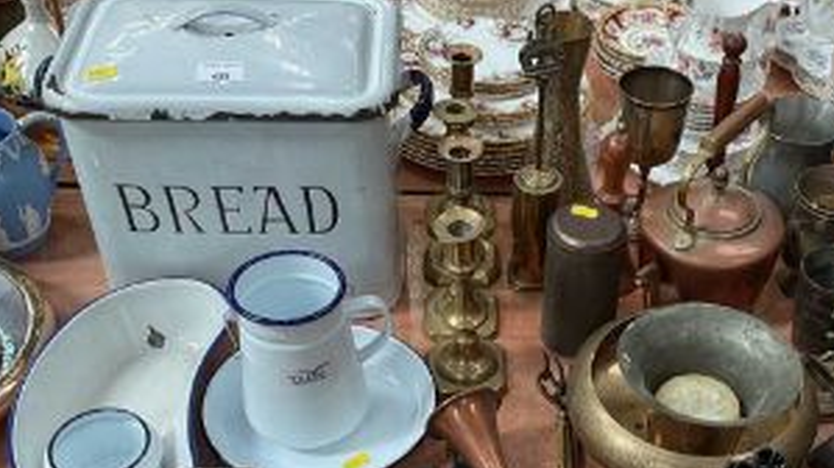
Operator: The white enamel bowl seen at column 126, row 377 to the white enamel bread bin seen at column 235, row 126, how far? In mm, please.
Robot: Roughly 270 mm in a straight line.
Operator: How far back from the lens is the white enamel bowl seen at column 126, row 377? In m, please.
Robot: The depth is 1.544 m.
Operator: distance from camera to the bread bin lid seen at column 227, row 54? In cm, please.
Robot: Somewhere near 147.6 cm.
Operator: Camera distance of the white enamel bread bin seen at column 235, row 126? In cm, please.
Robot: That's 145.0 cm.
